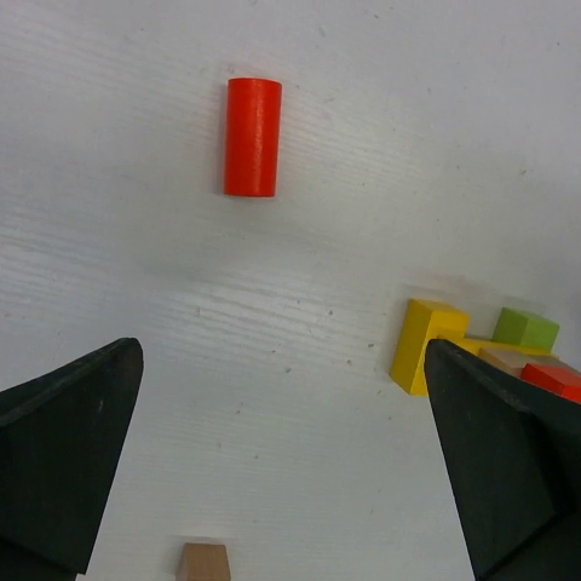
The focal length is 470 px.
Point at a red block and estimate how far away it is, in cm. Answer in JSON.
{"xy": [558, 380], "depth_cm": 22.2}
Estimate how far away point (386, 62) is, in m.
0.23
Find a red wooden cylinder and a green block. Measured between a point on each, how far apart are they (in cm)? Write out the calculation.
Red wooden cylinder: pixel (252, 97), depth ~ 20.3 cm
Green block: pixel (518, 327), depth ~ 28.2 cm
Offset across the image ~ 18.4 cm
Depth offset = 28.2 - 20.3 = 7.9 cm
Total distance = sqrt(offset across the image**2 + depth offset**2) = sqrt(18.4**2 + 7.9**2) = 20.0 cm
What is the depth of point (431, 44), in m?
0.24
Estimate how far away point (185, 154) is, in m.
0.22
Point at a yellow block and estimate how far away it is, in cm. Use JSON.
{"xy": [430, 320], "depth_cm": 25.5}
